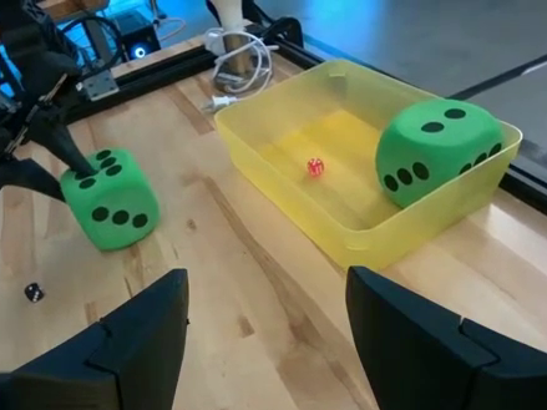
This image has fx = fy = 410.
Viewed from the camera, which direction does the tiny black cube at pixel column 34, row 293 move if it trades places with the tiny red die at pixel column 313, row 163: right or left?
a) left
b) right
b
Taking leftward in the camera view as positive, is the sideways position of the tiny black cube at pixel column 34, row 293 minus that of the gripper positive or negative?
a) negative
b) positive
b
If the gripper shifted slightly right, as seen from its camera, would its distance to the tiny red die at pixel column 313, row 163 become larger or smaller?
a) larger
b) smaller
b
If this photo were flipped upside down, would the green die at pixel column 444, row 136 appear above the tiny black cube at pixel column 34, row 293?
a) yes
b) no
b
